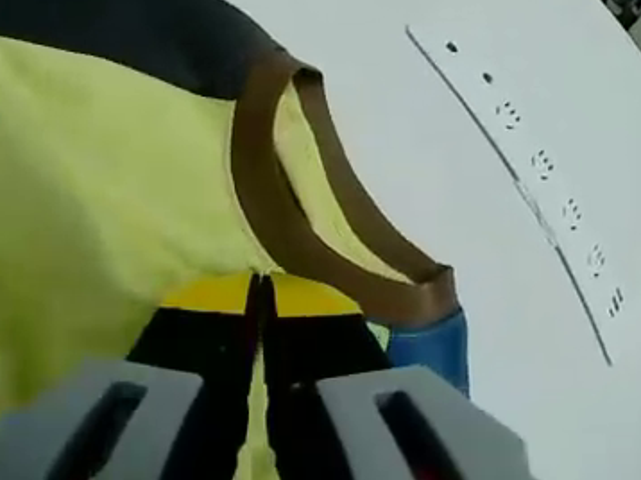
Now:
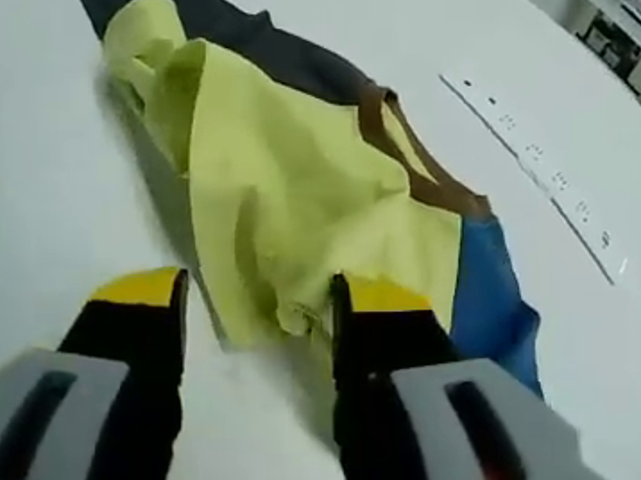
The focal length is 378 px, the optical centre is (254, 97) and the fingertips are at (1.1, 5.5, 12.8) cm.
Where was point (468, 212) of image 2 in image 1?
[410, 315]
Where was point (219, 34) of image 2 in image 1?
out of view
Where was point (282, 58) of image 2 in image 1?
[133, 15]
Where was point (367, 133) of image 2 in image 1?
[240, 161]
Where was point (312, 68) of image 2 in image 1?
[178, 30]
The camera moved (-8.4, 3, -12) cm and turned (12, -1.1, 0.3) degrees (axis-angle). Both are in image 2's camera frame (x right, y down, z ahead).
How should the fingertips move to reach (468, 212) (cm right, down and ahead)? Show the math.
In image 1: (410, 315)
Lens distortion: large, but it mostly cancels out here
Corrected for the turn = (410, 315) rotated by (-12, 1.1, -0.3) degrees = (447, 439)
Shift in y = 439 - 212 = 227 px
Pixels from centre = 439 - 97 = 342 px
Depth = (focal length × move down - pixels from centre × move ahead) / shift = (378 × 3 - 342 × (-12)) / 227 = (1134 - (-4104)) / 227 = 5238 / 227 = 23.1 cm
Right of the camera ≈ 15.3 cm
Down from the camera ≈ 8.1 cm
From the fingertips = (right, down, depth) - fingertips = (15.3, 8.1, 23.1) - (1.1, 5.5, 12.8) = (14.2, 2.6, 10.3) cm
Between the fingers? no
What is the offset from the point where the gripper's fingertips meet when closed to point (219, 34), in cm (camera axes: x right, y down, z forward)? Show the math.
In image 1: out of view, so can't triangulate
Depth ≈ 32.7 cm
Right of the camera = (x - centre x) × depth / focal length = (219 - 254) × 32.7 / 378 = -3.0 cm
Down from the camera = (y - centre y) × depth / focal length = (34 - 97) × 32.7 / 378 = -5.5 cm
From the fingertips = (right, down, depth) - fingertips = (-3.0, -5.5, 32.7) - (1.1, 5.5, 12.8) = (-4.1, -11.0, 19.9) cm
Between the fingers? no
